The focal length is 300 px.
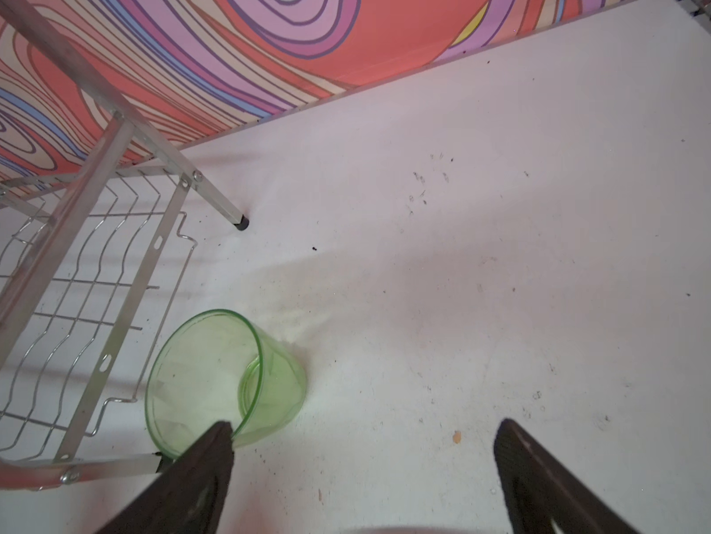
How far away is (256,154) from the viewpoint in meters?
0.40

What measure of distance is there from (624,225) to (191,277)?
1.383ft

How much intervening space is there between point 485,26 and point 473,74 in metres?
0.08

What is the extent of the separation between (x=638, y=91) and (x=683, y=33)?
83 mm

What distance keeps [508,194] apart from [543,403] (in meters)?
0.17

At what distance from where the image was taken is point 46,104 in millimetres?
422

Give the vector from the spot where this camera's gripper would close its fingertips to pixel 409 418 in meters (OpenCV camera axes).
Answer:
(0.041, 0.058, 0.134)

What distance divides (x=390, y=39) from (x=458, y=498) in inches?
17.89

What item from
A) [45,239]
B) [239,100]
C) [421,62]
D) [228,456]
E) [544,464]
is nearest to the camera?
[544,464]

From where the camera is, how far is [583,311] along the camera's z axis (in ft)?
0.73

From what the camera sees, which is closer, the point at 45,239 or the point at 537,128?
the point at 45,239

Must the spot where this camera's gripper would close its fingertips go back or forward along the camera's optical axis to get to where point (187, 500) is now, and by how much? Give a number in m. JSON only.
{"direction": "back", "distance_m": 0.024}

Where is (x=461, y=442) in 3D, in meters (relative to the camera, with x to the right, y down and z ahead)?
(0.077, 0.118, 0.213)

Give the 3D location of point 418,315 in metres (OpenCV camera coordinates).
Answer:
(0.054, 0.039, 0.257)

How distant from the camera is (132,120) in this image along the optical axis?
22.8 centimetres

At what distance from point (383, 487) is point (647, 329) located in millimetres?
216

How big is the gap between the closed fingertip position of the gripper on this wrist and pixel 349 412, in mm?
159

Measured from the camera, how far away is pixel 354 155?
13.86 inches

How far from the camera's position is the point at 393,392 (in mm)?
238

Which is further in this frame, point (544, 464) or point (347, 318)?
point (347, 318)

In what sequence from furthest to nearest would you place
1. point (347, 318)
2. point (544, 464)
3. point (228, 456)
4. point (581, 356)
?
point (347, 318)
point (581, 356)
point (228, 456)
point (544, 464)

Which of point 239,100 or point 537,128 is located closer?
point 537,128

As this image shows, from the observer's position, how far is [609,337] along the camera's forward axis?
213mm

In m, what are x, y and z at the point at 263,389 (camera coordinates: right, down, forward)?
(-0.055, 0.068, 0.178)

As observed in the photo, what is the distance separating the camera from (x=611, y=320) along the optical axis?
0.711 ft

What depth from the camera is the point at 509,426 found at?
0.280 feet

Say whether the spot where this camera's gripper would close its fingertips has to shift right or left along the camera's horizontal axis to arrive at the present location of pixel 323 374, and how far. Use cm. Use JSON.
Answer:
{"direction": "left", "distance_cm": 2.8}
